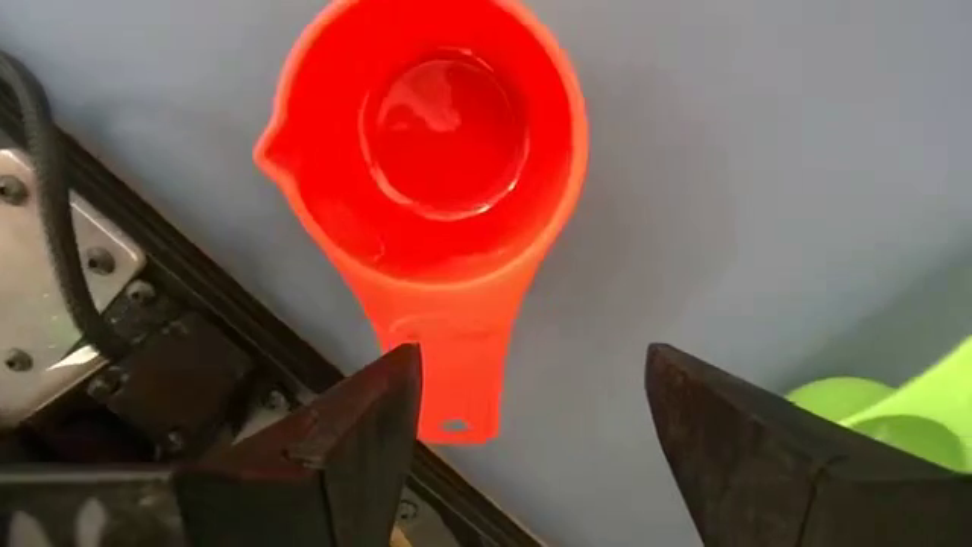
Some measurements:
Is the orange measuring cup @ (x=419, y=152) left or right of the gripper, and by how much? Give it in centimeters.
Around 3.4 cm left.
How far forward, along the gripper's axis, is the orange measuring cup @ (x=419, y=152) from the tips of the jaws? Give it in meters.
0.075 m along the approach axis.
